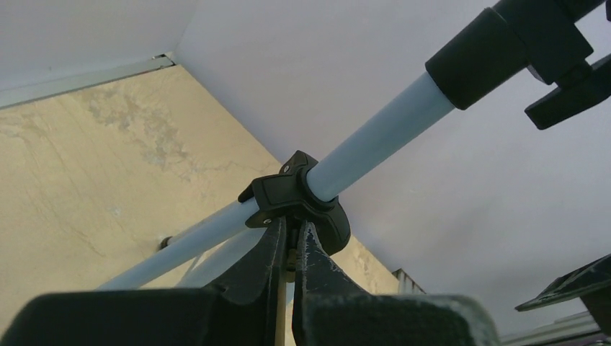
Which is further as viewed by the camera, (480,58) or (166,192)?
(166,192)

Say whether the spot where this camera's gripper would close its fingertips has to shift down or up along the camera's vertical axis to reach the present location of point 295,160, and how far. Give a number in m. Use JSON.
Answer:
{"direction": "up", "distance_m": 0.033}

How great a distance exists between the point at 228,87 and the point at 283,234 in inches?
24.63

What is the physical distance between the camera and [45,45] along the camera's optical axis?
408mm

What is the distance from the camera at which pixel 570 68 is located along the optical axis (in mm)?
102

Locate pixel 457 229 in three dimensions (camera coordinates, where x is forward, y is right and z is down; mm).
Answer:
(669, 320, 117)

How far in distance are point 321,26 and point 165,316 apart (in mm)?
605

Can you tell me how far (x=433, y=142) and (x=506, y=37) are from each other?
0.53m

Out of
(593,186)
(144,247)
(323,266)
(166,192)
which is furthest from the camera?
(593,186)

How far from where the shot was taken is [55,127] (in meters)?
0.41

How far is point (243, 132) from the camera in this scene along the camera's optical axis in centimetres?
67.0

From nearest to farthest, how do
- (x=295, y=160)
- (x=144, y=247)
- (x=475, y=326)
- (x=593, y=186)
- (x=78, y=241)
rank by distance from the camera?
(x=475, y=326)
(x=295, y=160)
(x=78, y=241)
(x=144, y=247)
(x=593, y=186)

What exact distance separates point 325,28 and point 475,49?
51.1cm

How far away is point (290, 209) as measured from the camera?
0.476 feet

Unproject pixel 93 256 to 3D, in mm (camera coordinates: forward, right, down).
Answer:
(355, -252, 94)

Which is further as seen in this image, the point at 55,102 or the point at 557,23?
the point at 55,102

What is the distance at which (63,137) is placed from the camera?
408 millimetres

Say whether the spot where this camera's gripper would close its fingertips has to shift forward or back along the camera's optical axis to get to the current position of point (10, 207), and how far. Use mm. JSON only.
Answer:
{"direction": "forward", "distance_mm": 183}

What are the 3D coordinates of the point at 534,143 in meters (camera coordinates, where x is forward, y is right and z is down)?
(0.544, 0.398, -0.056)

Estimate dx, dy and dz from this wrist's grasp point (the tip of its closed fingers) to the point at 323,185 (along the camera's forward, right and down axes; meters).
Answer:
(0.001, 0.014, -0.019)

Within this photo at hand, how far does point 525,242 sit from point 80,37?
2.850 ft

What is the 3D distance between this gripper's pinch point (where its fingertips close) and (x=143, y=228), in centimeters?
34.4

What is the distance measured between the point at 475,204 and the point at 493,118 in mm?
181

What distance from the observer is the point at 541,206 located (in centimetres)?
58.9

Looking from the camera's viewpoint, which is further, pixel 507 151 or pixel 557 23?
pixel 507 151

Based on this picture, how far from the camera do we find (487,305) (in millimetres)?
737

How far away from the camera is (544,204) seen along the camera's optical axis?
1.921 ft
